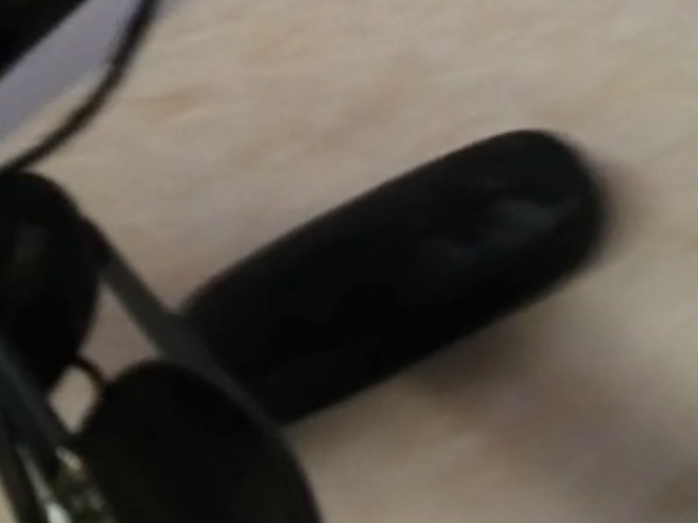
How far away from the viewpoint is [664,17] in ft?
1.568

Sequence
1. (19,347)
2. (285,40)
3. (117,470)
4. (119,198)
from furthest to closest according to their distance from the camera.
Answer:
(285,40) > (119,198) > (19,347) > (117,470)

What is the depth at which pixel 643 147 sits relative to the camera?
424 mm

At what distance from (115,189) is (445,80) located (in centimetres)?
16.8

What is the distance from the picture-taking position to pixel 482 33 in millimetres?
526

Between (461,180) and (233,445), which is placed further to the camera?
(461,180)

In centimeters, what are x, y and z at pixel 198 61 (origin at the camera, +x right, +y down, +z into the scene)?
(-8.0, -10.6, 62.4)

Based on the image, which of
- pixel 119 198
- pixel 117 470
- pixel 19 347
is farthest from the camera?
pixel 119 198

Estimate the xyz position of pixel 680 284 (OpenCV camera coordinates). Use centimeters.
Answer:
(10.5, 0.7, 36.8)

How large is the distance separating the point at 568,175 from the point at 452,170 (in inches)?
1.53

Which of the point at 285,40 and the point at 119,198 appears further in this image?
the point at 285,40

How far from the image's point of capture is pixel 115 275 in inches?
6.99

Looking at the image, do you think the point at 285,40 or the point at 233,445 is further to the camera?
the point at 285,40

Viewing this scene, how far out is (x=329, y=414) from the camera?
0.392 m

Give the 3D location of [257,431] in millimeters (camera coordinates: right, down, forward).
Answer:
(-11, 20, 137)

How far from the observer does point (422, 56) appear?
53.3 centimetres

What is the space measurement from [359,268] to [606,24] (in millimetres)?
182

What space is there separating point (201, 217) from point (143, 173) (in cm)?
6.6

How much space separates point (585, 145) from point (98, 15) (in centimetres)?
37.5

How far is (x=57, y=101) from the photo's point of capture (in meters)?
0.676

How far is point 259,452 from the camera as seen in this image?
5.28 inches

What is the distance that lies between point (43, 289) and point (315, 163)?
0.334 meters

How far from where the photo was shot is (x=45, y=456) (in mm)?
142
